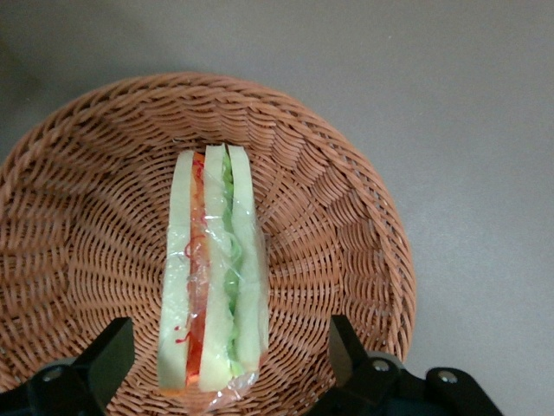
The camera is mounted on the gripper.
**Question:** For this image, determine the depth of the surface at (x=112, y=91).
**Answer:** 0.200 m.

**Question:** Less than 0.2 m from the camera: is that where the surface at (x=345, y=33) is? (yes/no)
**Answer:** No.

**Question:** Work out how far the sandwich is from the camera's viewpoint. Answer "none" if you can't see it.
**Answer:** 0.161 m.

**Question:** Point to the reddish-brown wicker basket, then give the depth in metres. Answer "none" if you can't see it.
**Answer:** (x=346, y=216), 0.230 m

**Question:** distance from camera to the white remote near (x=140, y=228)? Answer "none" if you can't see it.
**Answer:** none

